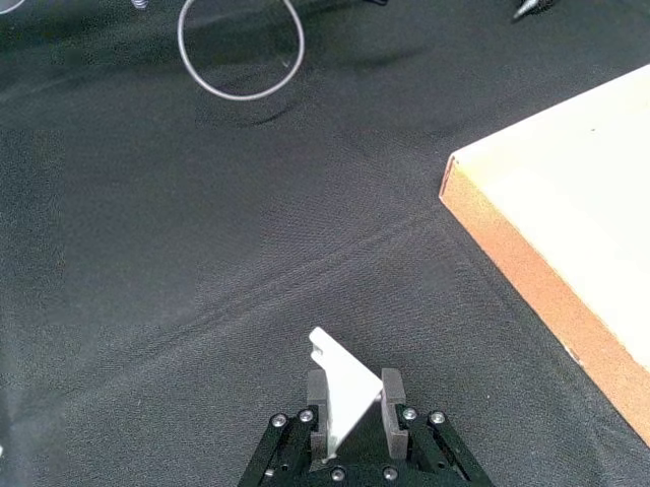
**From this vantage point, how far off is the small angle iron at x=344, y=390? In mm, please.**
About 153 millimetres from the camera.

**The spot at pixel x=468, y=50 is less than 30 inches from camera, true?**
Yes

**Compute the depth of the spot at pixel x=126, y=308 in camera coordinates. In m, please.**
Roughly 0.23 metres.

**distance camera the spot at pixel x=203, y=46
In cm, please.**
Roughly 35 centimetres.

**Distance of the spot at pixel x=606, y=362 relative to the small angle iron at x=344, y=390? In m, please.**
0.13 metres or so.

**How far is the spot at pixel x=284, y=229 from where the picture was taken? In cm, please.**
The camera is 25 centimetres from the spot at pixel x=284, y=229.

